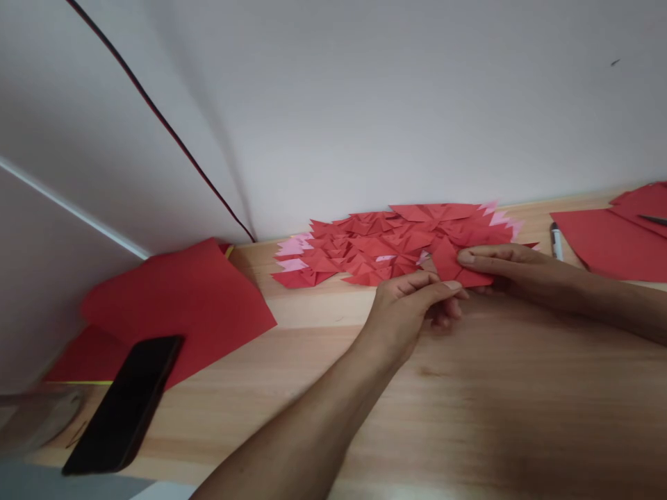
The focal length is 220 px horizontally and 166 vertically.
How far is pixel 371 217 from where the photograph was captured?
351mm

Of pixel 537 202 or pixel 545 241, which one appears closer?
pixel 545 241

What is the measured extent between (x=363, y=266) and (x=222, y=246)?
31.9cm

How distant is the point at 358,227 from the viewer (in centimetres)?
35.1

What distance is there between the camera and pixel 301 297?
329mm

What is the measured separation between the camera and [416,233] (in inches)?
12.35

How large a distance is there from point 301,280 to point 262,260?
0.13 m

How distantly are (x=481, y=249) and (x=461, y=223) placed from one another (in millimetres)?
108

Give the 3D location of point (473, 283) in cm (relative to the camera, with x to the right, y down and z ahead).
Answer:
(13.4, 4.2, 19.7)

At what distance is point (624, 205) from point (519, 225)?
14.6 centimetres

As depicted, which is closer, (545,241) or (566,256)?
(566,256)

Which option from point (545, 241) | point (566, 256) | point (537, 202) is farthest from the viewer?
point (537, 202)

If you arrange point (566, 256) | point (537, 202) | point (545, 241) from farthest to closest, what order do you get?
1. point (537, 202)
2. point (545, 241)
3. point (566, 256)

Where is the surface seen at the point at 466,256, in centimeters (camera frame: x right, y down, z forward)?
(13.4, 0.9, 20.9)

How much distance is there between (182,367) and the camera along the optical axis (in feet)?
1.03

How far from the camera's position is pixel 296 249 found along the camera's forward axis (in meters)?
0.40

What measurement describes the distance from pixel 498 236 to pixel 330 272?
24.4cm

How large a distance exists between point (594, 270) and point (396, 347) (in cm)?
25.5

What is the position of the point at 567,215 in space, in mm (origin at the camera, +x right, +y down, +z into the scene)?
(329, -64, 278)

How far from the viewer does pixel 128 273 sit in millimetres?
459

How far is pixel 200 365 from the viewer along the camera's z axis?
307mm

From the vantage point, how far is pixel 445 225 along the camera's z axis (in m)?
0.31
